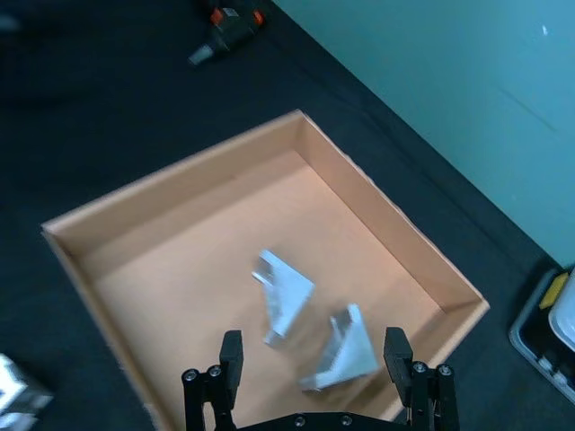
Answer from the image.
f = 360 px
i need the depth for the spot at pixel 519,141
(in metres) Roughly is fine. I'd say 0.55 m.
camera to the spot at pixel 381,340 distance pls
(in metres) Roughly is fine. Looks like 0.25 m.
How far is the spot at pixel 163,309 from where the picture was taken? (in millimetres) I'd say 228 mm.
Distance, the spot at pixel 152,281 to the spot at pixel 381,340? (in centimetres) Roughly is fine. roughly 16 cm
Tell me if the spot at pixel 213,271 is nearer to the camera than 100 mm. No.
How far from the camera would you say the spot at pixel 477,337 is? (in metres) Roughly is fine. Close to 0.27 m.
